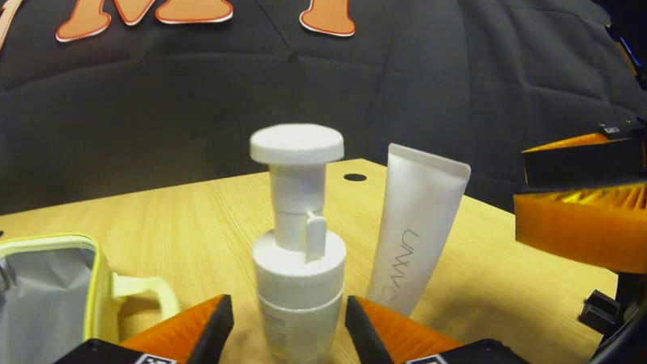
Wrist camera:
1. Depth to pixel (466, 121), please. (Unit: inches)
Somewhere near 18.9 inches.
2. What's the depth to pixel (378, 84)? (Unit: inches)
It's roughly 13.0 inches from the lens.
3. Can you tell how far pixel (343, 113) is from the camera? (Unit: inches)
12.6 inches, roughly.
